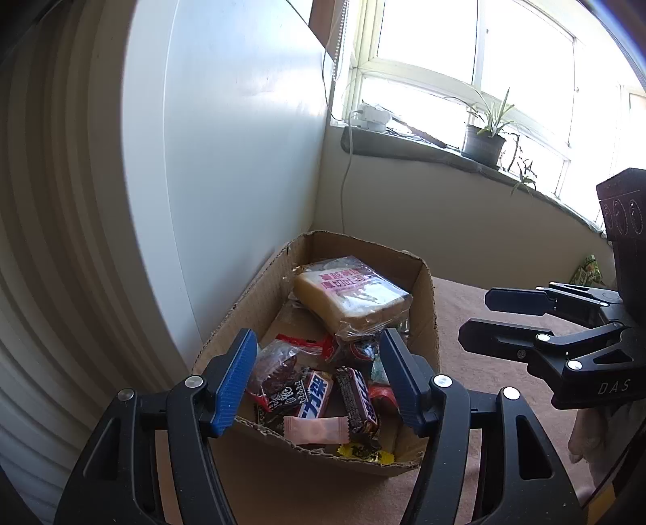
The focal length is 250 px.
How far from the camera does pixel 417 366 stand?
8.5cm

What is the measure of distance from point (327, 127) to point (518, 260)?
32.03 inches

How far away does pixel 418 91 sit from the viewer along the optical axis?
106.0 centimetres

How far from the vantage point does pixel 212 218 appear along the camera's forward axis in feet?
0.70

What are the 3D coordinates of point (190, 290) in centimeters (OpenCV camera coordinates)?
(-11.2, 1.9, 19.8)

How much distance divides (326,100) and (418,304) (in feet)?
1.84

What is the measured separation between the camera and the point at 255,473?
0.14 m

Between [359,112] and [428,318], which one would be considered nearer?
[428,318]

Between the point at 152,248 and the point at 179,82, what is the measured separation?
4.44 inches

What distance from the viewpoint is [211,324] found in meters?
0.25

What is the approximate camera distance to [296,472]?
14.1cm

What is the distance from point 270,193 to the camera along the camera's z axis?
0.36m

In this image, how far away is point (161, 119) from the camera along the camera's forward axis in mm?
106

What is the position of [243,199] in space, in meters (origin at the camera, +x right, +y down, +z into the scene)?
(-0.086, -0.079, 0.269)

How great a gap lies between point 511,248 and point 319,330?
0.82 metres

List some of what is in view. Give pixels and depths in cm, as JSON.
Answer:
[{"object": "cardboard box", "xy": [425, 311], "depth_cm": 25.1}, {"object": "bagged toast slice", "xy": [349, 297], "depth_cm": 23.4}, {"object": "potted plant", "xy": [484, 136], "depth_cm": 56.5}, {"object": "pink packet", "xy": [314, 429], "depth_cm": 15.3}]

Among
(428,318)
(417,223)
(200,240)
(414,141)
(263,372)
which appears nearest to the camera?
(263,372)

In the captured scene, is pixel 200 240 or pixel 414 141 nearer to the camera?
pixel 200 240
